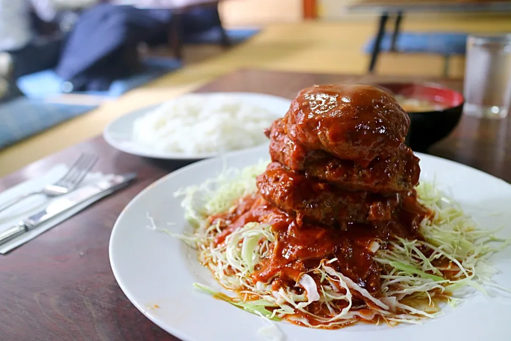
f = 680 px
Depth-wise, of the white ceramic plate at pixel <126, 122> and the soup bowl at pixel <427, 111>, the nearer is the soup bowl.
The span of the stacked hamburg steak from edge to edge is 0.118 meters.
The distance from the camera to the stacked hamburg steak comes out to 0.552 meters.
